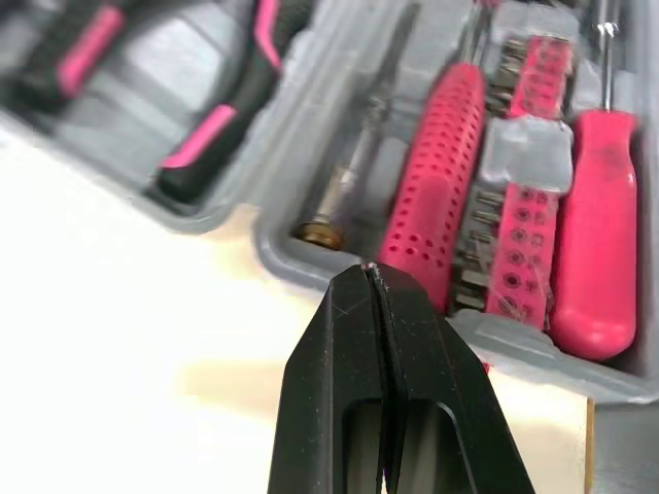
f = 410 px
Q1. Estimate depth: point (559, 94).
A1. approximately 147 millimetres

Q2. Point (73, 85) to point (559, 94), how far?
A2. approximately 172 millimetres

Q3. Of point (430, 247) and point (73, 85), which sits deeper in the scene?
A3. point (73, 85)

